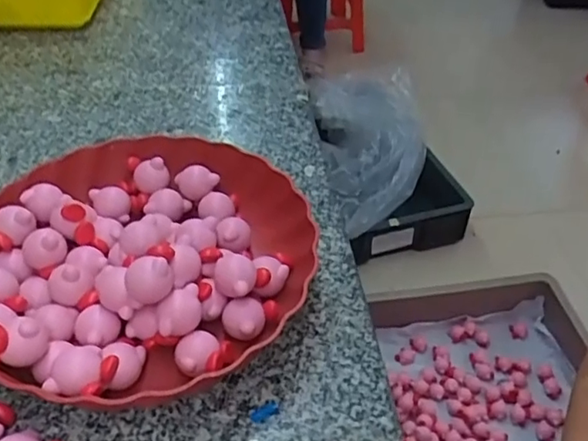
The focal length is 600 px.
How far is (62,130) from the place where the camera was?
0.62m

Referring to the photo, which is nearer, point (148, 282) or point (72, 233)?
point (148, 282)

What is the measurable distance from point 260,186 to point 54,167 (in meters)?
0.17

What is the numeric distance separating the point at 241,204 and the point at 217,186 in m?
0.03

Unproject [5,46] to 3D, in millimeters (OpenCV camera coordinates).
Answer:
(-365, -220, 767)

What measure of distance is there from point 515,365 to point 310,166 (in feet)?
2.92

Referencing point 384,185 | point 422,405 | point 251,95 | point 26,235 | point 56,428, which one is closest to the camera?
point 56,428

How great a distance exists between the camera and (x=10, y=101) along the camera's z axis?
669 mm

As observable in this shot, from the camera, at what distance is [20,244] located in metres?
0.44

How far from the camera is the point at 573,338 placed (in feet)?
4.42

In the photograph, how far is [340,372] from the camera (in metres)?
0.40

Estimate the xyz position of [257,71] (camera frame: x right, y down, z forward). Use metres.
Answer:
(-0.044, -0.180, 0.727)

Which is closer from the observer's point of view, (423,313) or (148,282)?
(148,282)

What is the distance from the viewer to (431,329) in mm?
1307

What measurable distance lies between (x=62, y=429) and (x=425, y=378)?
973 mm

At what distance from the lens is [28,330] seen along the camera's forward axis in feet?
1.17

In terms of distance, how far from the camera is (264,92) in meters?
0.68

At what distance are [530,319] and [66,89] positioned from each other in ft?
3.56

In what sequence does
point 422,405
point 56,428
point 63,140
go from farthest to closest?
1. point 422,405
2. point 63,140
3. point 56,428

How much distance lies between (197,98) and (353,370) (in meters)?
0.38

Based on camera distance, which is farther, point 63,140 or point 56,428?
point 63,140

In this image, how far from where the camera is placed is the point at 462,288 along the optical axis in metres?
1.27

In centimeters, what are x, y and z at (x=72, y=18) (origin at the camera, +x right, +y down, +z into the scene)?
(-29.7, -27.1, 81.0)
